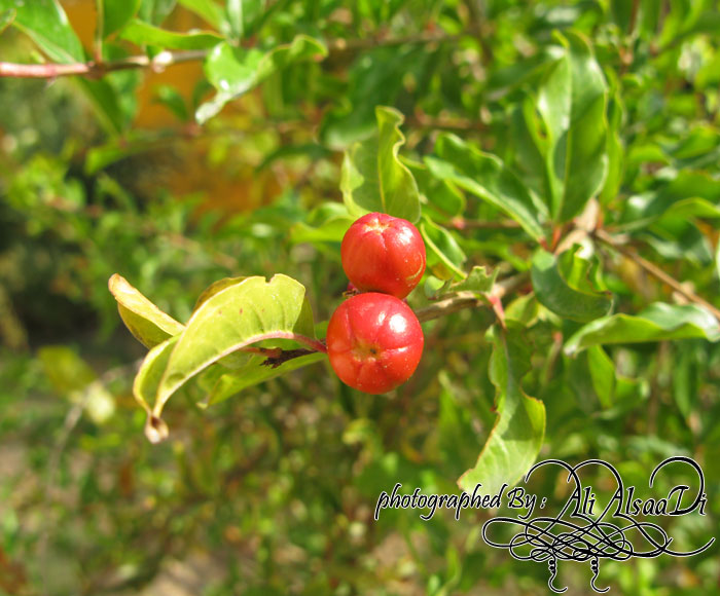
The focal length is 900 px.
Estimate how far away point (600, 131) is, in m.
0.200
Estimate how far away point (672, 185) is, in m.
0.218
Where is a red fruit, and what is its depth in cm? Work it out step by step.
Location: (374, 342)
Edges: (368, 292), (381, 393)
Span in pixels = sqrt((381 - 368)^2 + (393 - 292)^2) = 102 px
True span ≈ 1.6 cm
Depth = focal length * true span / span in pixels = 900 * 1.6 / 102 = 14.1 cm
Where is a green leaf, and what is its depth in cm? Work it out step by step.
Location: (574, 128)
Edges: (572, 217), (574, 34)
Span in pixels = sqrt((574 - 572)^2 + (217 - 34)^2) = 183 px
True span ≈ 4.2 cm
Depth = focal length * true span / span in pixels = 900 * 4.2 / 183 = 20.7 cm
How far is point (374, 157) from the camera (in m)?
0.178
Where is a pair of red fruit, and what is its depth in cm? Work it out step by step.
Location: (380, 305)
Edges: (369, 392), (386, 215)
Span in pixels = sqrt((386 - 369)^2 + (392 - 215)^2) = 178 px
True span ≈ 2.9 cm
Depth = focal length * true span / span in pixels = 900 * 2.9 / 178 = 14.7 cm
